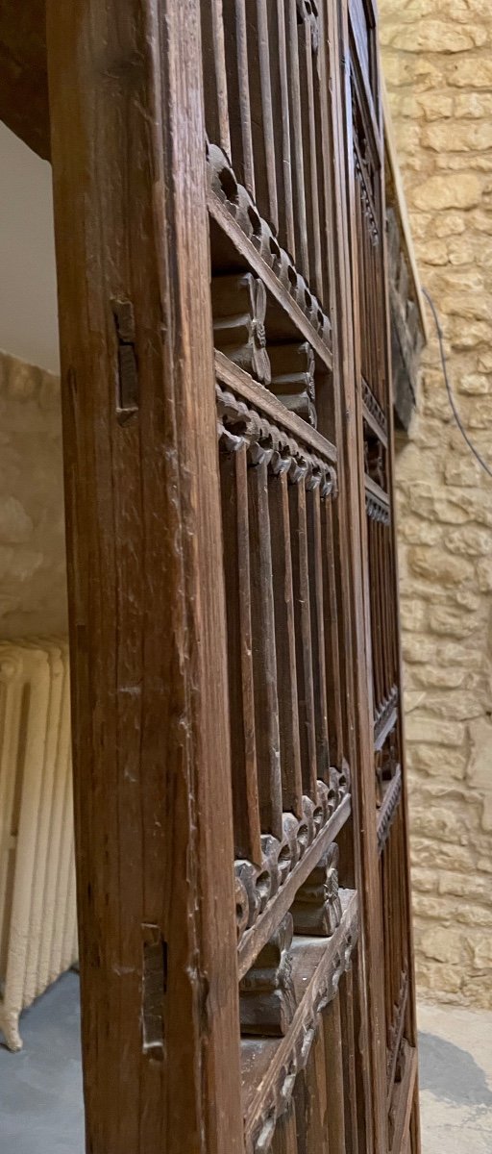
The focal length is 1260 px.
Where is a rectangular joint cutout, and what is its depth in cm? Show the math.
Pixel: (154, 991)
Endpoints: (154, 925), (154, 1057)
Size in pixels = 1057 - 925 = 132 px
Actual size ≈ 8.5 cm
Depth = focal length × actual size / size in pixels = 1260 × 8.5 / 132 = 81.1 cm
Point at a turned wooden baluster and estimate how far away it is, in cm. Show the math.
Pixel: (241, 656)
Endpoints: (234, 451), (251, 860)
Size in pixels = √((251 - 234)² + (860 - 451)²) = 409 px
Actual size ≈ 33.0 cm
Depth = focal length × actual size / size in pixels = 1260 × 33.0 / 409 = 101.7 cm
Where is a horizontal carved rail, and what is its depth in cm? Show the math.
Pixel: (265, 256)
Endpoints: (209, 145), (332, 364)
Size in pixels = √((332 - 209)² + (364 - 145)²) = 251 px
Actual size ≈ 21.7 cm
Depth = focal length × actual size / size in pixels = 1260 × 21.7 / 251 = 108.9 cm
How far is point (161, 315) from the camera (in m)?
0.824
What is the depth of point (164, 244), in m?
0.828
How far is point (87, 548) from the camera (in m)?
0.838
